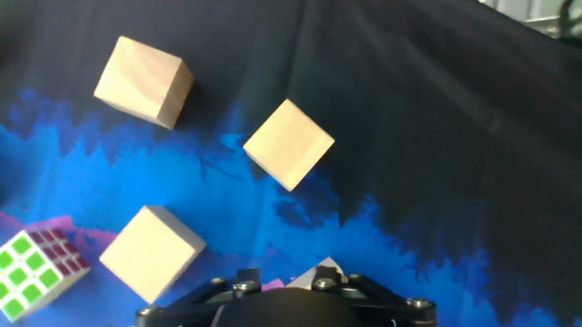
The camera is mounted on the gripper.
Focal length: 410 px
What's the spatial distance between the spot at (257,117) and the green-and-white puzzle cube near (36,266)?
About 23.6 centimetres
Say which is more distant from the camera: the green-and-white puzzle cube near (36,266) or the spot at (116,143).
The spot at (116,143)
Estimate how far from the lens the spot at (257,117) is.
About 42.3 centimetres
